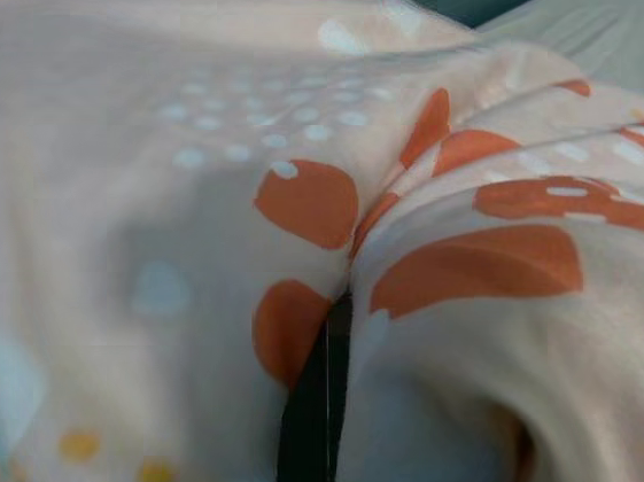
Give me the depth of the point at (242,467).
The depth is 2.9 inches.
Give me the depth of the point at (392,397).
The depth is 2.4 inches.
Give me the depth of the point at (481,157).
The depth is 4.3 inches.
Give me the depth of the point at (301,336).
The depth is 3.2 inches.
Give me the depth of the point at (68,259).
The depth is 3.5 inches.
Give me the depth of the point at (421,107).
The depth is 4.7 inches.
